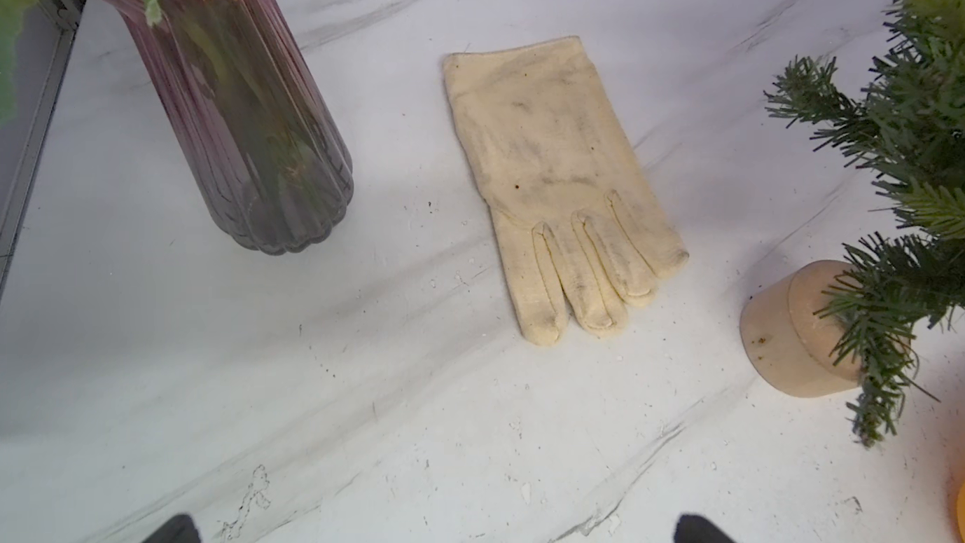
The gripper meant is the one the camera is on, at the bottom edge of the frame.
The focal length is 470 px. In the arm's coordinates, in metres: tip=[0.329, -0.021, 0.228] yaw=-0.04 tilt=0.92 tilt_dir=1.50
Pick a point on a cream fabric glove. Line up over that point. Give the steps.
Cream fabric glove: pixel (561, 181)
Going straight down, the gripper lands at: (429, 525)
Gap right in the picture ≈ 0.100 m
Gap up in the picture ≈ 0.227 m
Picture right, in the arm's axes = (cos(yaw), sin(yaw)) = (cos(-0.04), sin(-0.04)) = (0.999, -0.040)
Picture up, in the arm's axes = (-sin(yaw), cos(yaw)) = (0.040, 0.999)
Move = gap right · picture right + gap up · picture up = 0.100 · (0.999, -0.040) + 0.227 · (0.040, 0.999) = (0.109, 0.223) m
Goal = tip + move = (0.329, -0.021) + (0.109, 0.223) = (0.438, 0.202) m
Distance to move = √(0.109² + 0.223²) = 0.248 m
Lined up to begin with (within 0.02 m)? 0.248 ≥ 0.02, so no
